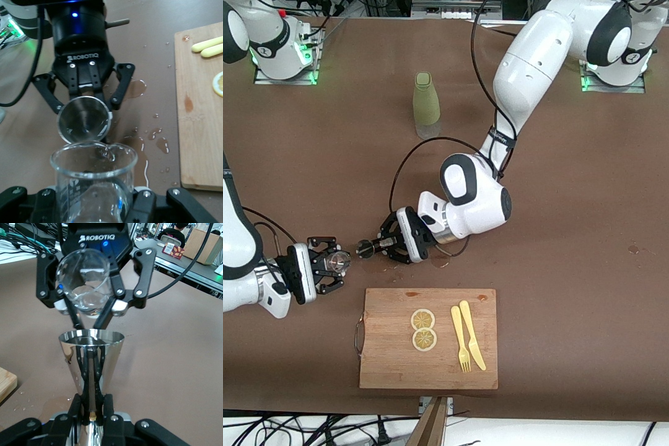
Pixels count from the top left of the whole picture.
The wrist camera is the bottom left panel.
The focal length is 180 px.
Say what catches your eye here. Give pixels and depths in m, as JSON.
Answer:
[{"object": "jigger", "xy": [90, 357], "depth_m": 0.110}]

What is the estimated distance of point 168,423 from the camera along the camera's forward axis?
0.254 meters

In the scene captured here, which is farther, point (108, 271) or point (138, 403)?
point (138, 403)

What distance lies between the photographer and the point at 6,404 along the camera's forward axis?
0.198 meters

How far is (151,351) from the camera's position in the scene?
0.383 m

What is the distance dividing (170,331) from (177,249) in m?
1.823

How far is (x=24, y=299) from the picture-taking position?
0.379 m

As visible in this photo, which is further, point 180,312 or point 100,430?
point 180,312

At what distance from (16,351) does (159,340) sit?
308 millimetres

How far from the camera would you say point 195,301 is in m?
0.837

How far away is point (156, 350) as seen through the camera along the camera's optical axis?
39.5cm

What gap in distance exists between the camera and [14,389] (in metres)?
0.215

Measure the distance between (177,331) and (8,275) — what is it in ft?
1.538

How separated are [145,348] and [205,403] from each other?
0.146 m

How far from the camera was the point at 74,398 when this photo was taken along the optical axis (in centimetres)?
14.8

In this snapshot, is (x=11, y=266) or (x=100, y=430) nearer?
(x=100, y=430)

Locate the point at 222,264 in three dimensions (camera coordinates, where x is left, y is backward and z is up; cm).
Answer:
(-124.6, -206.6, 79.3)

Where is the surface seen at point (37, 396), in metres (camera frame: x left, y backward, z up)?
(0.092, -0.219, -0.077)
